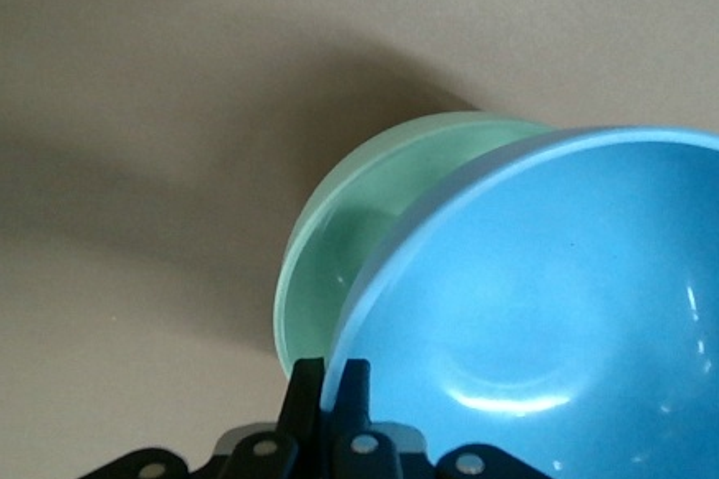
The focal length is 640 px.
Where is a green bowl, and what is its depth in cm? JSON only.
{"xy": [349, 232], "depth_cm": 21.7}
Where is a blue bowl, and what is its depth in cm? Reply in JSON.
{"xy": [614, 344], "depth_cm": 18.2}
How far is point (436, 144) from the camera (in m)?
0.21
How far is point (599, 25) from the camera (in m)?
0.25
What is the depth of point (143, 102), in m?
0.22
